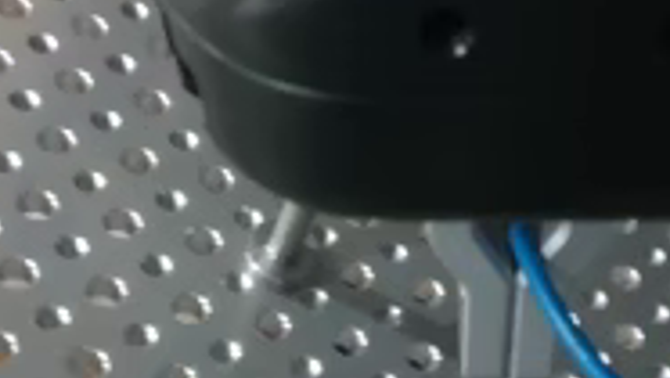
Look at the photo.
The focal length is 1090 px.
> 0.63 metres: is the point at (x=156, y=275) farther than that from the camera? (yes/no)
no
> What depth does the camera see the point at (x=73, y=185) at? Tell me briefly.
About 0.281 metres.
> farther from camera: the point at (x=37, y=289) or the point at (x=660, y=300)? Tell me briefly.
Looks like the point at (x=660, y=300).
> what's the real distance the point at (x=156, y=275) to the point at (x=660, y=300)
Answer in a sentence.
My estimate is 0.143 metres.
